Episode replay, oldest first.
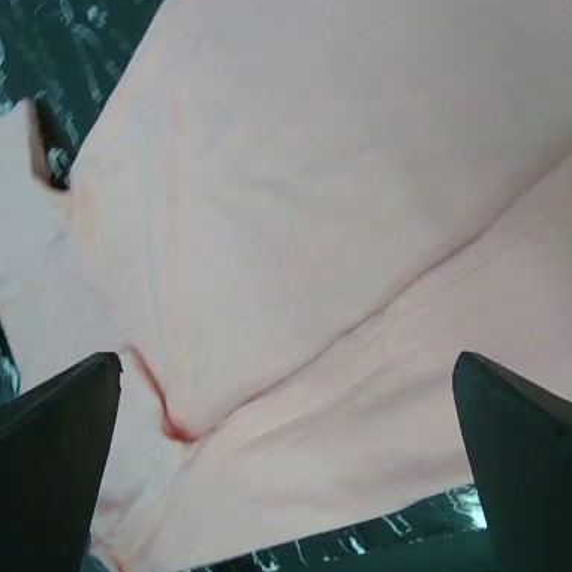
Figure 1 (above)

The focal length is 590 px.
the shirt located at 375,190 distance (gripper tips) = 17.8 centimetres
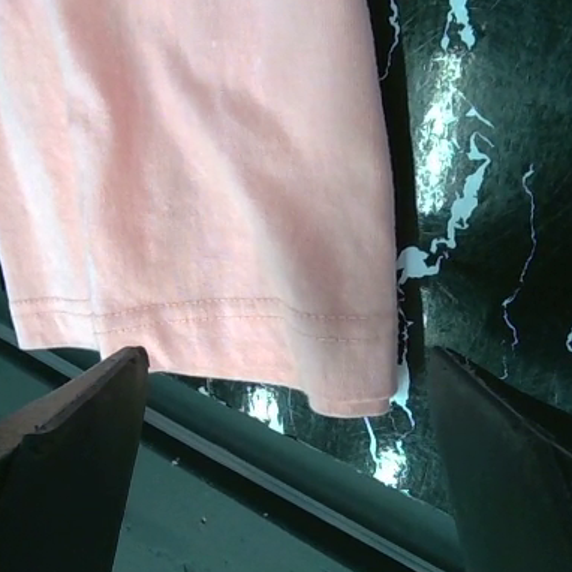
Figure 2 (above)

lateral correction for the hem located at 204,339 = left
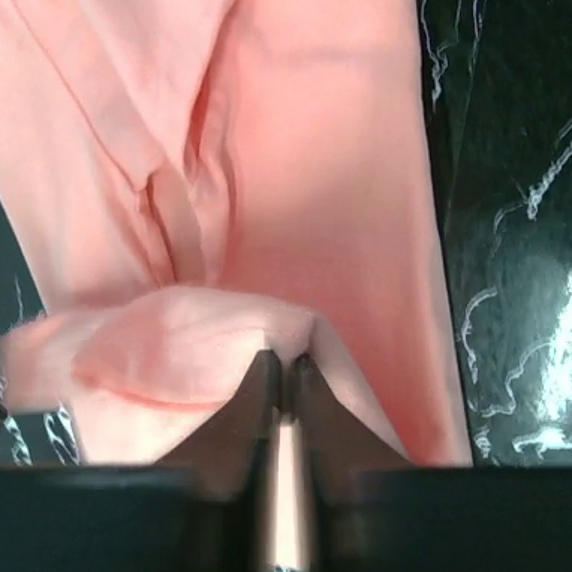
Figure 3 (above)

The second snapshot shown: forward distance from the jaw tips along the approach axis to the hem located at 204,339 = 3.9 centimetres
